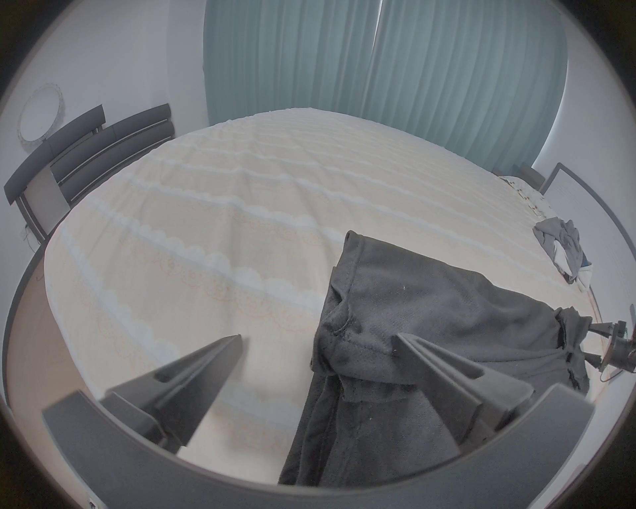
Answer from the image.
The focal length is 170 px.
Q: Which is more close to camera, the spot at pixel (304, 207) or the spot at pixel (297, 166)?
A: the spot at pixel (304, 207)
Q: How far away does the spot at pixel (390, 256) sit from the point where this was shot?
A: approximately 0.143 m
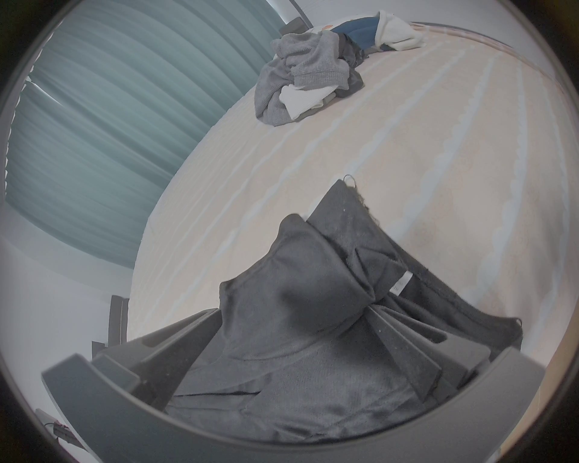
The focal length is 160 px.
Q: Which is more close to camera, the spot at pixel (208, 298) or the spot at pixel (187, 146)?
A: the spot at pixel (208, 298)
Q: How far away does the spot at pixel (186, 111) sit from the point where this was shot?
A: approximately 0.949 m
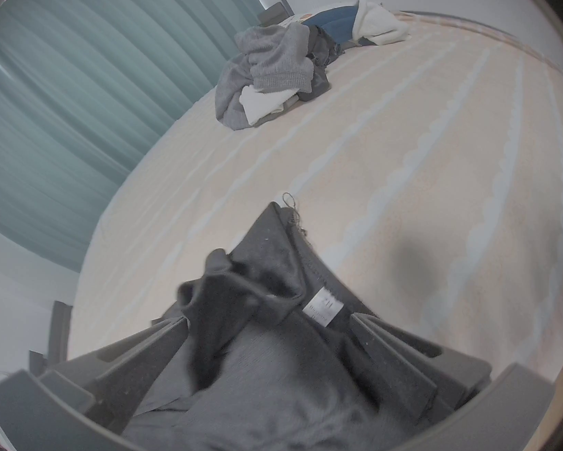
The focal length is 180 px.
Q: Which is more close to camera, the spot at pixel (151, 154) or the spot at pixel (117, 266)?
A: the spot at pixel (117, 266)
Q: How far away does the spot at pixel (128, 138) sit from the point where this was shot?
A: approximately 1.014 m
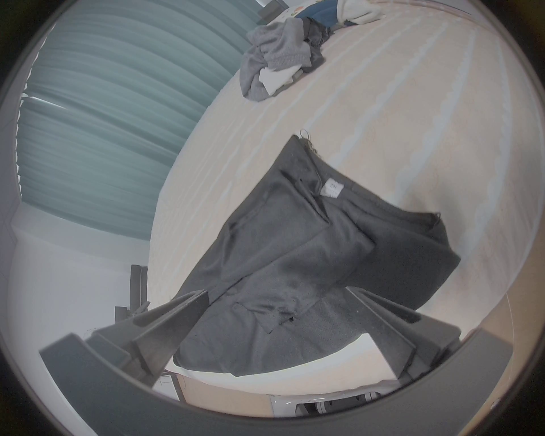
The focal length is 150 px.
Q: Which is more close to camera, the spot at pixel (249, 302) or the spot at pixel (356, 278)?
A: the spot at pixel (356, 278)
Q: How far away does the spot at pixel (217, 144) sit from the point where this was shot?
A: approximately 0.428 m
